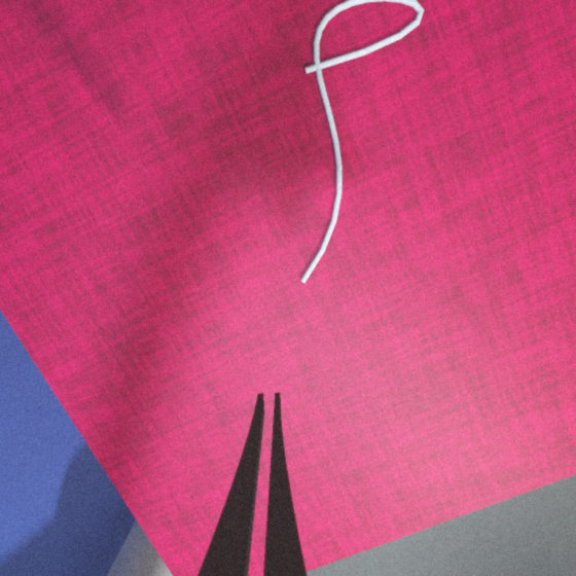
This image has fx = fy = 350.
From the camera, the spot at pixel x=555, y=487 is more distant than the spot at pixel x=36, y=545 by 64.1 cm.
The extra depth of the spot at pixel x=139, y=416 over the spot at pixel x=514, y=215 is 4.4 cm.
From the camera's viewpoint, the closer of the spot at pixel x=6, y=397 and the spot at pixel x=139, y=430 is the spot at pixel x=139, y=430.
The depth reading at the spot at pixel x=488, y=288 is 29.6 cm.
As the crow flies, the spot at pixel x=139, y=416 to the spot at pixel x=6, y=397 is 26.8 cm.
